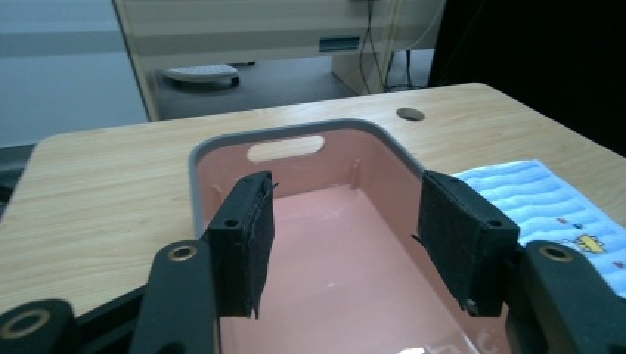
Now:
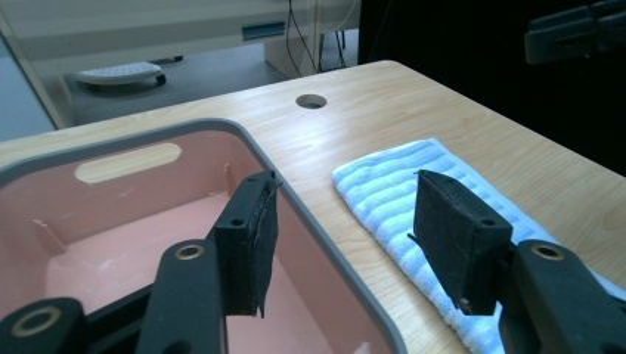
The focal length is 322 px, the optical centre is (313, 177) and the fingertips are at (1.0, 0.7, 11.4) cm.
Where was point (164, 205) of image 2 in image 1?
[297, 189]
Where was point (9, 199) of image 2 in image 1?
[205, 167]
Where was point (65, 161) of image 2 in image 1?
[244, 141]
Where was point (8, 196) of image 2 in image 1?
[204, 164]
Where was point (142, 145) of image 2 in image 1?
[298, 135]
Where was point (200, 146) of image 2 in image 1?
[340, 142]
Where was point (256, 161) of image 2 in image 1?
[398, 161]
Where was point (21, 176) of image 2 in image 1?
[215, 148]
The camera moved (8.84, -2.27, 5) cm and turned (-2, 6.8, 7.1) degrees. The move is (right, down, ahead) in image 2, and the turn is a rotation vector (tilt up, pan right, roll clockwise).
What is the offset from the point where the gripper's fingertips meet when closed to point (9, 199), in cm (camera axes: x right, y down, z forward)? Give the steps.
In image 1: (205, 167)
Lens distortion: small
Without the rotation = (205, 167) rotated by (2, -6.8, -7.1) degrees = (159, 172)
Parallax in x = 159 - 9 = 150 px
Pixels from centre = 159 - 313 = -154 px
Depth = (focal length · move right - pixels from centre · move ahead) / parallax = (322 · 8.84 - (-154) · 5) / 150 = (2846.48 - (-770)) / 150 = 3616.48 / 150 = 24.1 cm
Right of the camera ≈ -23.0 cm
Down from the camera ≈ 1.7 cm
From the fingertips = (right, down, depth) - fingertips = (-23.0, 1.7, 24.1) - (1.0, 0.7, 11.4) = (-24.0, 1.0, 12.7) cm
Would the fingertips close on that exact spot? no
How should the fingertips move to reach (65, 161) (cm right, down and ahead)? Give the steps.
In image 1: (244, 141)
Lens distortion: small
Without the rotation = (244, 141) rotated by (2, -6.8, -7.1) degrees = (198, 140)
Parallax in x = 198 - 65 = 133 px
Pixels from centre = 198 - 313 = -115 px
Depth = (focal length · move right - pixels from centre · move ahead) / parallax = (322 · 8.84 - (-115) · 5) / 133 = (2846.48 - (-575)) / 133 = 3421.48 / 133 = 25.7 cm
Right of the camera ≈ -20.0 cm
Down from the camera ≈ -1.3 cm
From the fingertips = (right, down, depth) - fingertips = (-20.0, -1.3, 25.7) - (1.0, 0.7, 11.4) = (-21.0, -2.0, 14.3) cm
Would the fingertips close on that exact spot? no
